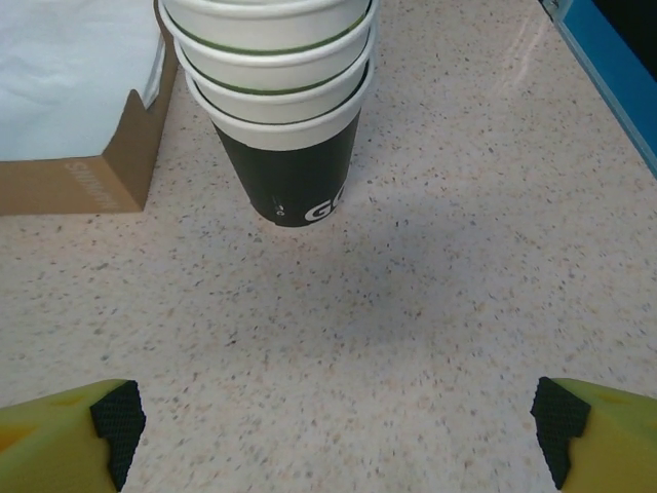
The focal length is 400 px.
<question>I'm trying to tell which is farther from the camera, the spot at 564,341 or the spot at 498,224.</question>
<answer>the spot at 498,224</answer>
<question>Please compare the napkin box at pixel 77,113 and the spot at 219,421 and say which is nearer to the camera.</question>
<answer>the spot at 219,421</answer>
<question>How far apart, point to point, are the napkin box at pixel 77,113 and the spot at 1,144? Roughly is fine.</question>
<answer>5 centimeters</answer>
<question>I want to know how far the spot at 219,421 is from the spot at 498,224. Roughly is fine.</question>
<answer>22 centimeters</answer>
